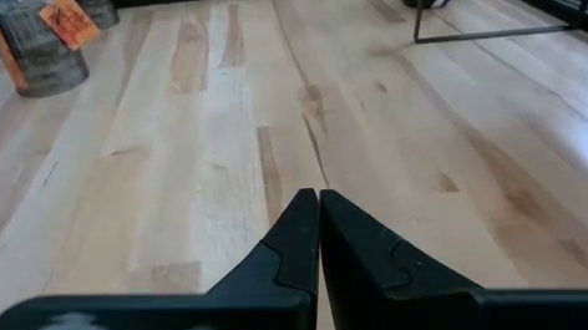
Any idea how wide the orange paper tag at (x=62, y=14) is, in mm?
33 mm
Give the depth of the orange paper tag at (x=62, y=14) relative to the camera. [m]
0.404 m
